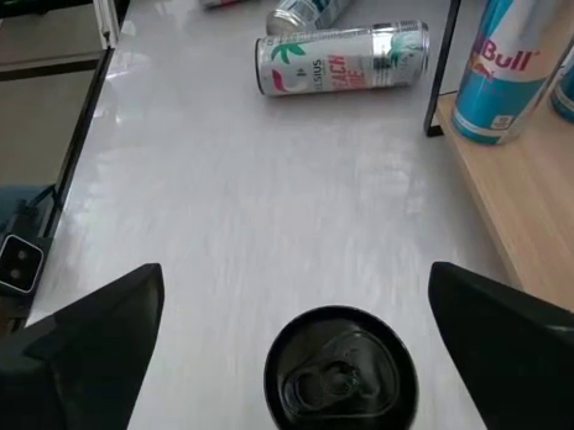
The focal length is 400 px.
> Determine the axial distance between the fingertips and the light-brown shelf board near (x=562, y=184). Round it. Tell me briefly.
17cm along the approach axis.
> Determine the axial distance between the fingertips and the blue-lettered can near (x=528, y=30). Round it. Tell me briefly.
14cm along the approach axis.
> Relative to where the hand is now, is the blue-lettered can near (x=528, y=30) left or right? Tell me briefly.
Going by the photo, right.
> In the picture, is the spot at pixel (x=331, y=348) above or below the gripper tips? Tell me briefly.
In the picture, the spot at pixel (x=331, y=348) is below the gripper tips.
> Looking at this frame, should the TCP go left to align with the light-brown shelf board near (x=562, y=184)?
no
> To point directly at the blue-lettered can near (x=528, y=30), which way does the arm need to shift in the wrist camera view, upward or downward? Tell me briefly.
Up, in the image.
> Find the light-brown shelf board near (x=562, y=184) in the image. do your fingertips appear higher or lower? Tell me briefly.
In the image, the fingertips appear lower than the light-brown shelf board near (x=562, y=184).
